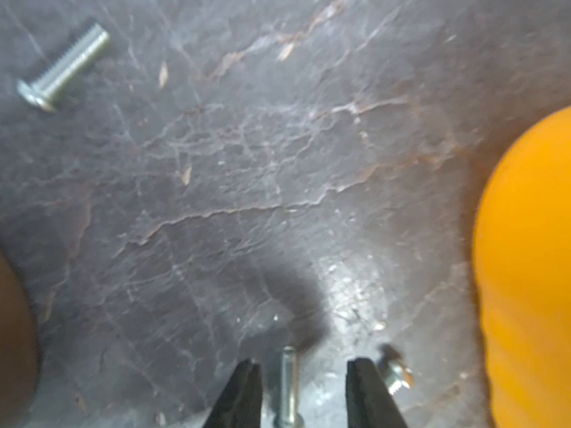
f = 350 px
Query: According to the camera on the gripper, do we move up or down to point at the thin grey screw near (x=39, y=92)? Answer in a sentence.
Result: From the wrist cam's viewpoint, getting the tool on the thin grey screw near (x=39, y=92) means going up.
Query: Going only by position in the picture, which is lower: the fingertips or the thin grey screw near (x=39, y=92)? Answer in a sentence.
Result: The fingertips are lower in the picture.
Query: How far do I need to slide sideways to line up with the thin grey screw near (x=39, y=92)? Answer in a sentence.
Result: The left/right gap between the gripper fingers and the thin grey screw near (x=39, y=92) measures 62 mm to the left.
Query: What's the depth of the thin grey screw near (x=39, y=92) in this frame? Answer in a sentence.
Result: The thin grey screw near (x=39, y=92) appears at a camera distance of 84 mm.
